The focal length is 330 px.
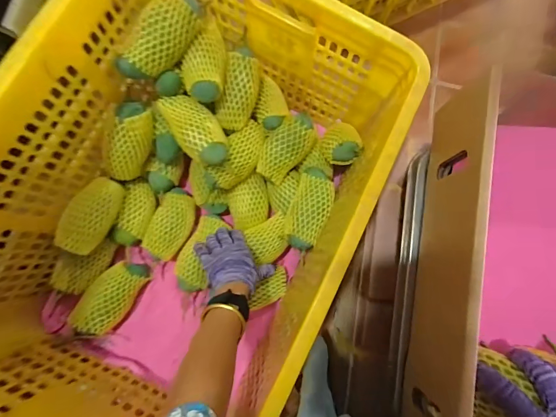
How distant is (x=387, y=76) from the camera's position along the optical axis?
427 millimetres

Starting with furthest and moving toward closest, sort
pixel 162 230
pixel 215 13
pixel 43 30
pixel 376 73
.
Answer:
1. pixel 162 230
2. pixel 215 13
3. pixel 376 73
4. pixel 43 30

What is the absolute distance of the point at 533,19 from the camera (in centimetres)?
70.5

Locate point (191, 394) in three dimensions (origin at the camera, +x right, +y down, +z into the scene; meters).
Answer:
(-0.078, 0.170, 0.308)

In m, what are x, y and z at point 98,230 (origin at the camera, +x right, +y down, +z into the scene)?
(-0.278, 0.035, 0.543)

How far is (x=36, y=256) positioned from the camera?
54.4cm

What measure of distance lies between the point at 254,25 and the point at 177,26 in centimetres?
10.6

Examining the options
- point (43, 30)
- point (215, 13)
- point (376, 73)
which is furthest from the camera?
point (215, 13)

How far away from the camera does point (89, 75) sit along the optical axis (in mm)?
461

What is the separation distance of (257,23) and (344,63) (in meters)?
0.138

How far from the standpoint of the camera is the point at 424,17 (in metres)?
0.735

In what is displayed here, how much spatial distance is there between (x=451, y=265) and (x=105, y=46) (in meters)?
0.516

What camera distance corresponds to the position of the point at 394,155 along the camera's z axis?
358 millimetres

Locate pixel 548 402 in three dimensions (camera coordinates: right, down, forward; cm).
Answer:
(22.4, 16.1, 24.8)

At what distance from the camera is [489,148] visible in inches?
10.64

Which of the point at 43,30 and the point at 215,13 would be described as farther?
the point at 215,13

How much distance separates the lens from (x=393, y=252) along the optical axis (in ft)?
1.431

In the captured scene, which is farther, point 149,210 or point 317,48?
point 149,210

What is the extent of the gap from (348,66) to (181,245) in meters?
0.407

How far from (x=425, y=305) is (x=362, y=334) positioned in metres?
0.128

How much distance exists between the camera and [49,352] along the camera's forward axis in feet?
1.779

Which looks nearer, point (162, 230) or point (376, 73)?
point (376, 73)

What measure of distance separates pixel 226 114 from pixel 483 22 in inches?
25.83
